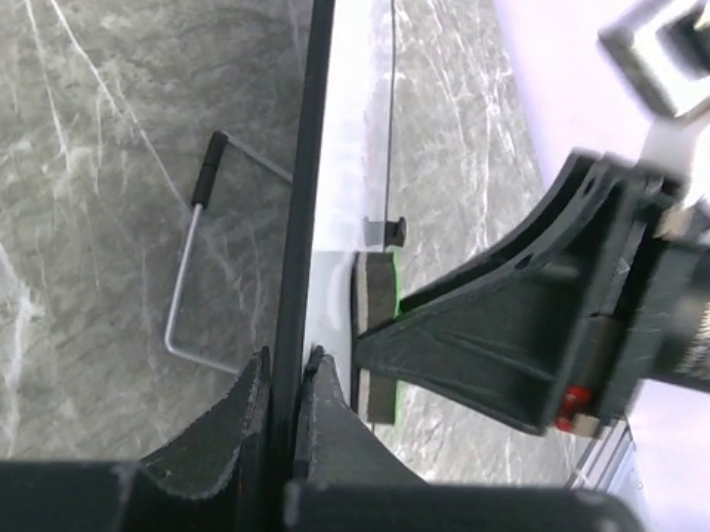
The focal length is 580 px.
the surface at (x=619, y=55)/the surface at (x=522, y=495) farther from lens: the surface at (x=619, y=55)
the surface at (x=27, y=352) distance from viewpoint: 0.28m
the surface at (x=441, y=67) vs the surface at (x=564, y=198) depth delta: 0.37m
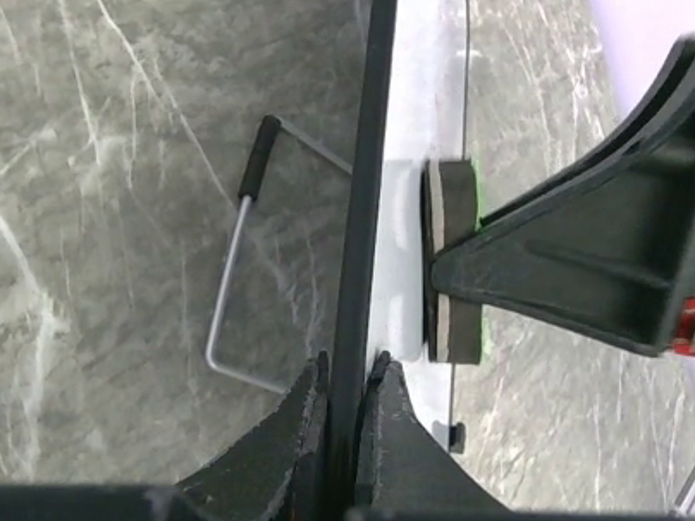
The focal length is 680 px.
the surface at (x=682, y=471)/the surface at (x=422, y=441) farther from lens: the surface at (x=682, y=471)
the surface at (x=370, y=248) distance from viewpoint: 0.13m
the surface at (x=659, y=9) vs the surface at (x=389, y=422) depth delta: 0.61m
